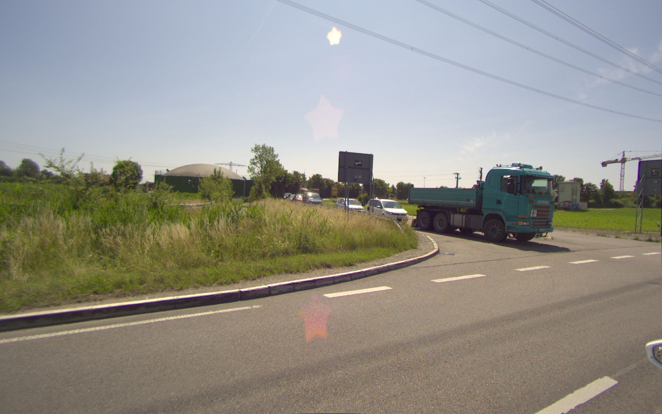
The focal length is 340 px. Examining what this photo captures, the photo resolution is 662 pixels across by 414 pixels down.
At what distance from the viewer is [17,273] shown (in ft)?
19.3

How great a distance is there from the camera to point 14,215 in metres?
7.33

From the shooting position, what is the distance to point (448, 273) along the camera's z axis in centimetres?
800

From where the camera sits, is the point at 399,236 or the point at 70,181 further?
the point at 70,181

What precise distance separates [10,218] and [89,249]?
1703mm

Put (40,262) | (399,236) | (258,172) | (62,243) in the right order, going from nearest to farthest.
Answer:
(40,262) < (62,243) < (399,236) < (258,172)

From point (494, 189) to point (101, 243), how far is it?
15.0 m

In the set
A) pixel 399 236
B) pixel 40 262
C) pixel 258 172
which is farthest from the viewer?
pixel 258 172

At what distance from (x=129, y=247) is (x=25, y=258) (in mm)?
1742

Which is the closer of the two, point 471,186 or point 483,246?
point 483,246

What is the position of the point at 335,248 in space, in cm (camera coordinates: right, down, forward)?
(7, 111, 997)

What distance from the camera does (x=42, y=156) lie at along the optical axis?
555 inches

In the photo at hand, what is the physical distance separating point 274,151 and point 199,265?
5952 cm

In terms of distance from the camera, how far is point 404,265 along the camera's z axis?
893 centimetres

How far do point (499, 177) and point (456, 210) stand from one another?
2.85 m

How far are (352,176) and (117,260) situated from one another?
1304cm

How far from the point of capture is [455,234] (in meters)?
17.0

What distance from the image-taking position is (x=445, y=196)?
60.0ft

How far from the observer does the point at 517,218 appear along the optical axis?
48.2 ft

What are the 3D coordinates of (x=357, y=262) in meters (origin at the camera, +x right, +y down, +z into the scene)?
(0.61, 1.27, 8.50)

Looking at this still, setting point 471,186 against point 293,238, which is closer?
point 293,238

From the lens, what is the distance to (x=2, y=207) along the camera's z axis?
22.6 ft

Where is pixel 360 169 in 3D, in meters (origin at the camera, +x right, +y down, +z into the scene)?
(1.52, -2.16, 18.90)
